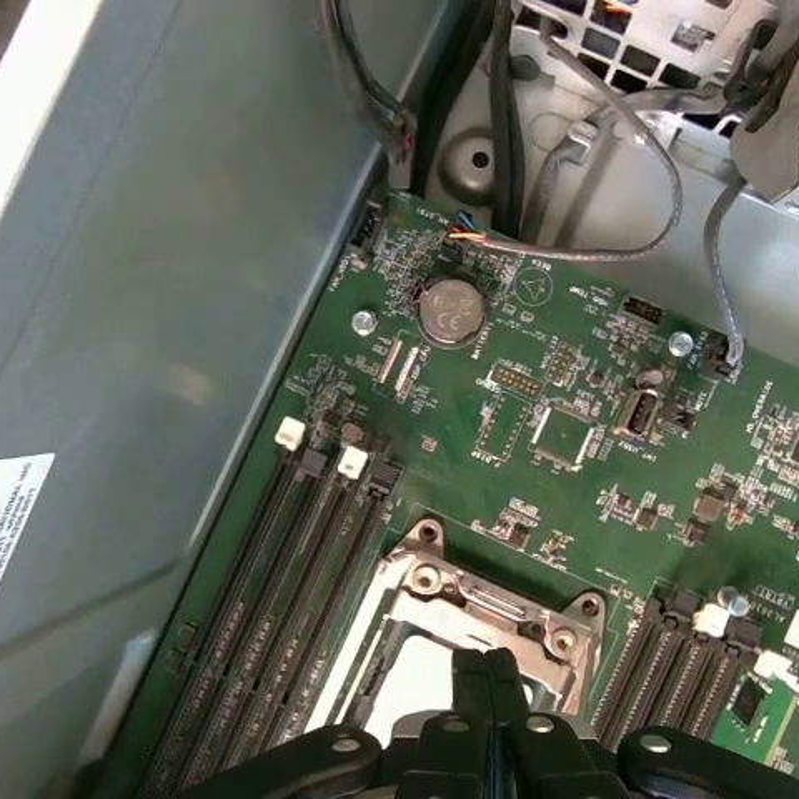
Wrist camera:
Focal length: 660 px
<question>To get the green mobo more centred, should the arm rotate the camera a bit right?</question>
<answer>yes</answer>
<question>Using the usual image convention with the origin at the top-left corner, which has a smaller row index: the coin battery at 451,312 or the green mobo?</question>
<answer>the coin battery</answer>
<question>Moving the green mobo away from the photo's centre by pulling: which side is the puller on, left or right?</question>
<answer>right</answer>
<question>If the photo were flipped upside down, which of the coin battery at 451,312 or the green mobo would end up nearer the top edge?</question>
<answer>the green mobo</answer>
